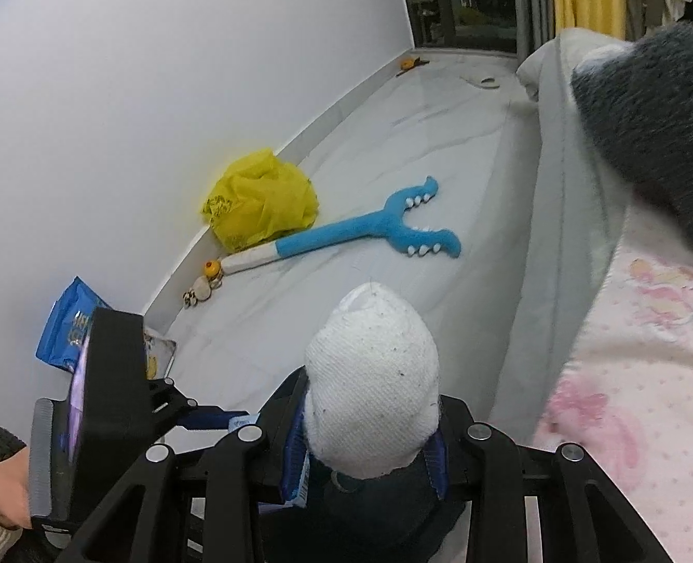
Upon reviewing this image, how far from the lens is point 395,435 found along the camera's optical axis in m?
0.07

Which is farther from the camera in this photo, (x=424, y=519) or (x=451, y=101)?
(x=451, y=101)

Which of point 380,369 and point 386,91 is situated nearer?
point 380,369

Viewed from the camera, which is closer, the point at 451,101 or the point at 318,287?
the point at 318,287

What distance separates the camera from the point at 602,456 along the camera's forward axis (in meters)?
0.09

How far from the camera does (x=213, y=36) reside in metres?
0.67

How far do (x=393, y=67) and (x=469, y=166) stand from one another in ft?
3.58

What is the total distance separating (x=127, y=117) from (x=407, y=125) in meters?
0.98

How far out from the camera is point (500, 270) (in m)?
0.65

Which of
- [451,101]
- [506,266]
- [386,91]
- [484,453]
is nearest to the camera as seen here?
[484,453]

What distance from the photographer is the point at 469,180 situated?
854mm

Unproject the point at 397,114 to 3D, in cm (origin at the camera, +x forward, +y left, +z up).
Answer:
(121.4, -21.0, 71.1)

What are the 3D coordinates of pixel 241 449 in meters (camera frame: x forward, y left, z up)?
(0.069, 0.027, -0.042)

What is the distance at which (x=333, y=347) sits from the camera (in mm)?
83

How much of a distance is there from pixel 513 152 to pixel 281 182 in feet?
2.43

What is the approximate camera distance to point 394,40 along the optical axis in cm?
147.2

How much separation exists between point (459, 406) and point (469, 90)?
62.61 inches

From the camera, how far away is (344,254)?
2.635 ft

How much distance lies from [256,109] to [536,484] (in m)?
1.11

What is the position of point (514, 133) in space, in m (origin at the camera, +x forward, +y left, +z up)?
(0.953, -0.600, 0.545)

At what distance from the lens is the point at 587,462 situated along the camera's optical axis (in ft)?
0.17

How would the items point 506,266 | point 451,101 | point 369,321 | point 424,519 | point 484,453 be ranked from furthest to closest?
point 451,101 > point 506,266 > point 424,519 > point 369,321 > point 484,453

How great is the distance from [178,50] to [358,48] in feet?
3.17
